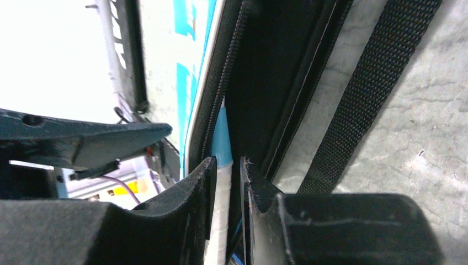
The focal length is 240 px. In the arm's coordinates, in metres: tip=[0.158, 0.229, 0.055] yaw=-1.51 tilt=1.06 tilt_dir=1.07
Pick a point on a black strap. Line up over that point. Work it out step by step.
Black strap: pixel (407, 16)
Where the gripper would land: (276, 146)
Error right in the picture ≈ 0.063 m
Error up in the picture ≈ 0.080 m
Picture right, in the arm's axes = (cos(yaw), sin(yaw)) = (cos(-1.51), sin(-1.51)) = (0.061, -0.998)
Picture up, in the arm's axes = (-sin(yaw), cos(yaw)) = (0.998, 0.061)
Move = error right × picture right + error up × picture up = 0.063 × (0.061, -0.998) + 0.080 × (0.998, 0.061) = (0.084, -0.058) m
Target = tip + move = (0.158, 0.229) + (0.084, -0.058) = (0.242, 0.171) m
Length of the move = √(0.084² + (-0.058)²) = 0.102 m
Already lined up (within 0.02 m)? 0.102 ≥ 0.02, so no
